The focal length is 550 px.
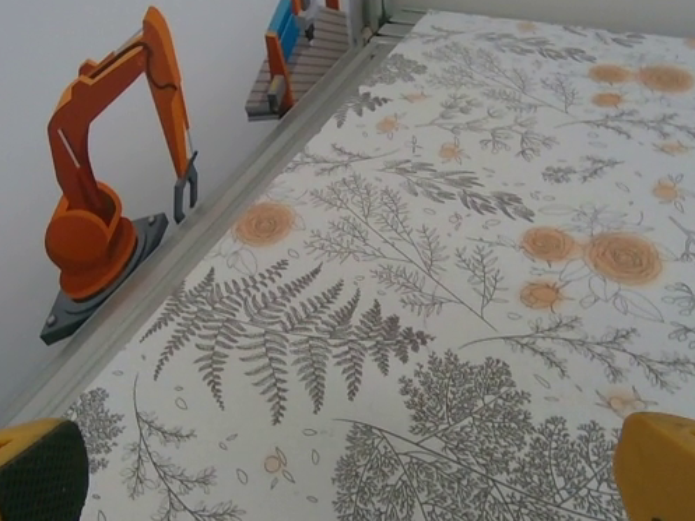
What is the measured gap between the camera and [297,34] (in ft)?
1.69

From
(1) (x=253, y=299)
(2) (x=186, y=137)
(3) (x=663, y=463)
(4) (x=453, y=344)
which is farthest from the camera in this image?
(2) (x=186, y=137)

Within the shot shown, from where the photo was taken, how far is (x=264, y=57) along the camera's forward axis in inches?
19.10

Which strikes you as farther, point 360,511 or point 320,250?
point 320,250

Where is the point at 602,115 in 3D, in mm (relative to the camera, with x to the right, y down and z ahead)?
(187, -107, 403)

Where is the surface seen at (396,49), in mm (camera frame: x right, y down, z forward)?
(45, -196, 503)

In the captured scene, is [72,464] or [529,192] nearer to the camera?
[72,464]

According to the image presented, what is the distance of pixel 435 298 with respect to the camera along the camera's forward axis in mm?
307

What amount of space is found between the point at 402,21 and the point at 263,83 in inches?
7.33

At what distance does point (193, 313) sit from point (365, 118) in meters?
0.21

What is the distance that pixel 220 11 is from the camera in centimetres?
41.6

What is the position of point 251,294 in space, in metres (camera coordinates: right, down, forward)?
(-0.057, 0.019, 0.322)

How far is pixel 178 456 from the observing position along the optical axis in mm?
260

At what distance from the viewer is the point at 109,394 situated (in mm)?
286

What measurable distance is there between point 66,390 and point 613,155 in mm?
369

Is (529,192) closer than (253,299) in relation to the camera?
No

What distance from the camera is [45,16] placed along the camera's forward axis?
293mm

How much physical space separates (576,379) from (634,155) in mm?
184

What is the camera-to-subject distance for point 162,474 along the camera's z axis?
0.26 m

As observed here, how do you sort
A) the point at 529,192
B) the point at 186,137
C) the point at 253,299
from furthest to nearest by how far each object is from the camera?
the point at 186,137, the point at 529,192, the point at 253,299

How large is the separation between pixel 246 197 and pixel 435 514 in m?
0.24

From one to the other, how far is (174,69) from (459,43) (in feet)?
0.85

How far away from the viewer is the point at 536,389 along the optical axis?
265 mm
